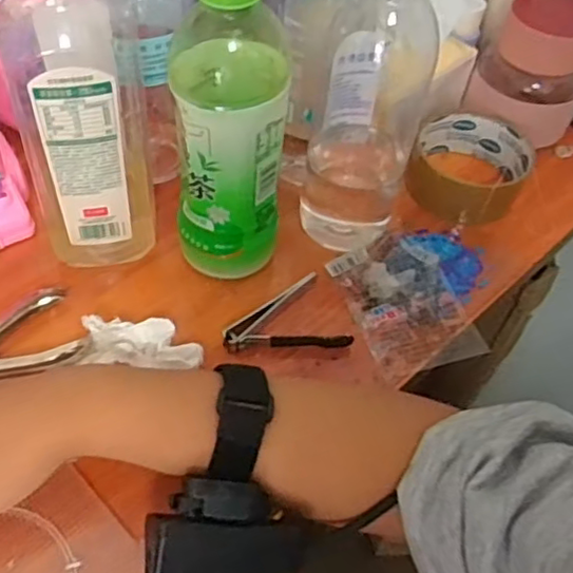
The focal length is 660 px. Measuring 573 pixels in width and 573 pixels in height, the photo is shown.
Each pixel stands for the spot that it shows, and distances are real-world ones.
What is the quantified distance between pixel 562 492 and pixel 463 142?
1.021ft

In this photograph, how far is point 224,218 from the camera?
40.1 cm

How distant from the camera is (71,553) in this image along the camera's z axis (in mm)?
334

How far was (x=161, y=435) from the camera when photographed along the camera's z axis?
0.324 meters

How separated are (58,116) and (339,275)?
8.50 inches

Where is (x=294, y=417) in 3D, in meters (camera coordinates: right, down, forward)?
(0.003, 0.064, 0.339)

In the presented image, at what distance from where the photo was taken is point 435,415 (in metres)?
0.358

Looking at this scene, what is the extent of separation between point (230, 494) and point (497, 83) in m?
0.351

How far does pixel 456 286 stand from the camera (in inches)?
17.97

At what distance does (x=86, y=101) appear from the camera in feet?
1.091

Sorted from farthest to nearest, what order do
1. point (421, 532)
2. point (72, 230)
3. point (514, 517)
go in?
point (72, 230), point (421, 532), point (514, 517)

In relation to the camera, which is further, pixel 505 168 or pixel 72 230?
pixel 505 168

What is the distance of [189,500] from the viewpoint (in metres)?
0.312

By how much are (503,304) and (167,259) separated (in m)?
0.410

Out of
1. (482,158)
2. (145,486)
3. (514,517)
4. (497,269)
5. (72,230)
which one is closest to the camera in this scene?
(514,517)

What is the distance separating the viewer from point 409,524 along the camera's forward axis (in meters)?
0.327

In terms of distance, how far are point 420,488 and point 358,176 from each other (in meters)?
0.222

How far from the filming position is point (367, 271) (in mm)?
446

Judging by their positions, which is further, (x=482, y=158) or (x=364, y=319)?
(x=482, y=158)

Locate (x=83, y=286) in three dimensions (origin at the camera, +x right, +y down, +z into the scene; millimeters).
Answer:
(-138, -1, 436)

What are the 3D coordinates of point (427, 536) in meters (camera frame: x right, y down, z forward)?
(0.062, 0.112, 0.321)

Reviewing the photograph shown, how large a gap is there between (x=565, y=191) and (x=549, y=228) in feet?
0.117
